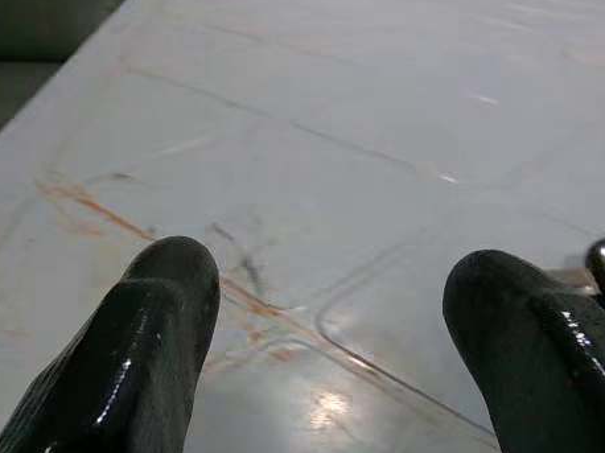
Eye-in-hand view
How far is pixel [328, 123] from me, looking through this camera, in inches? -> I'd estimate 11.3 in.
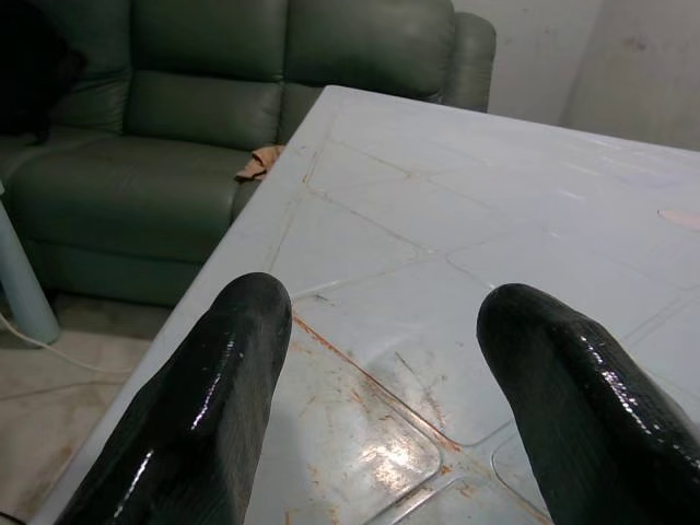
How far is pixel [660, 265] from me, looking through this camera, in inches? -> I'd estimate 13.0 in.
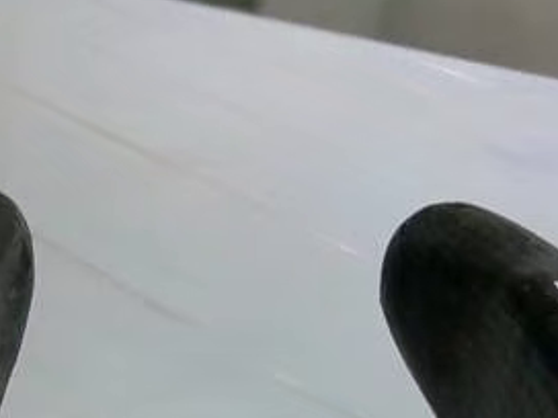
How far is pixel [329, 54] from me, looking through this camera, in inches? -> I'd estimate 31.1 in.
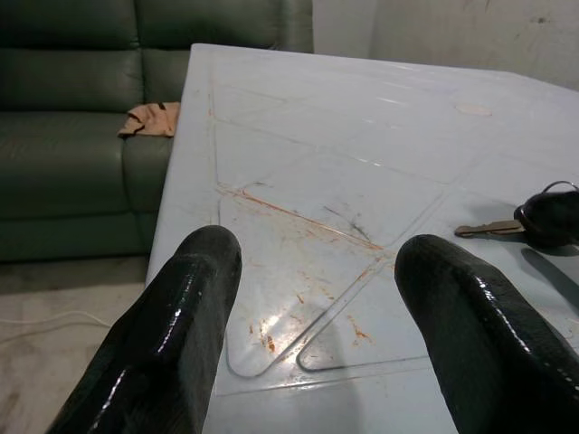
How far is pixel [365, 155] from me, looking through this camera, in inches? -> I'd estimate 13.5 in.
